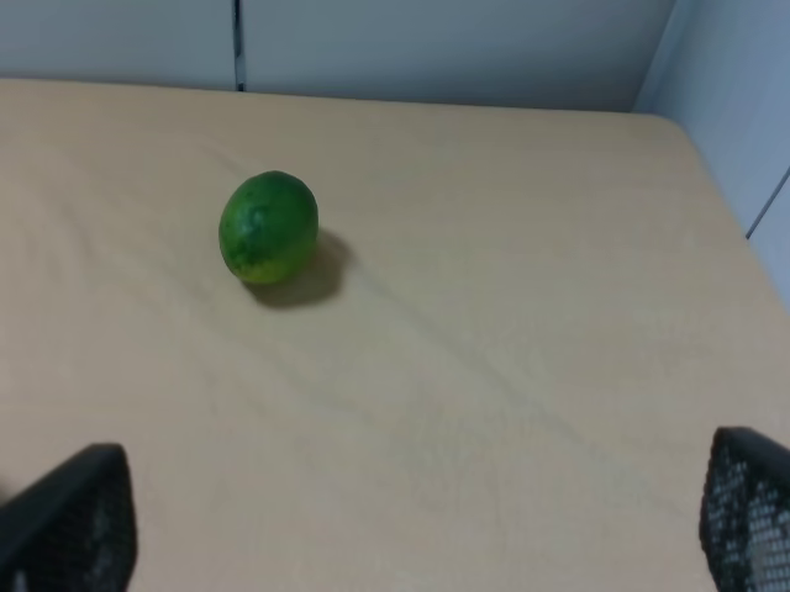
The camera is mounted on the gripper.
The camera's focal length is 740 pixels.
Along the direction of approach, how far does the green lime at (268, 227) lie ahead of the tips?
33.6 centimeters
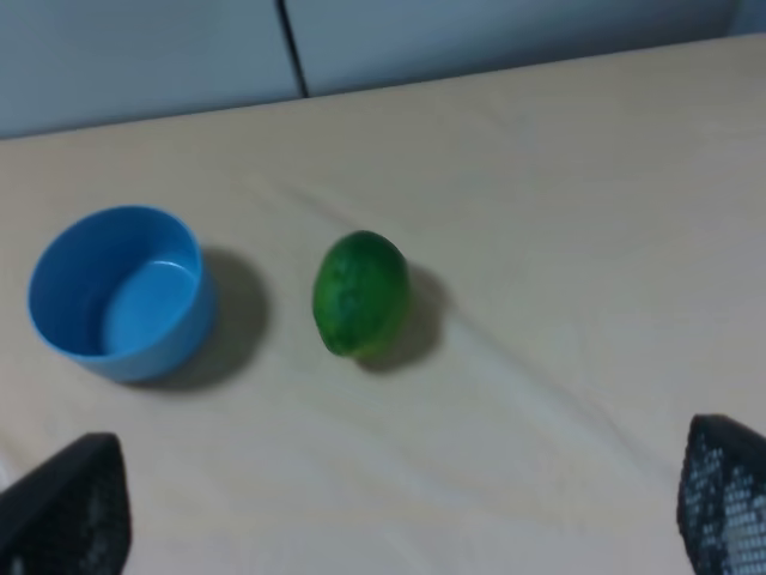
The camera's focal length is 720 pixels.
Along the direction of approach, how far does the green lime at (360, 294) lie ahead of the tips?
30.0 centimeters
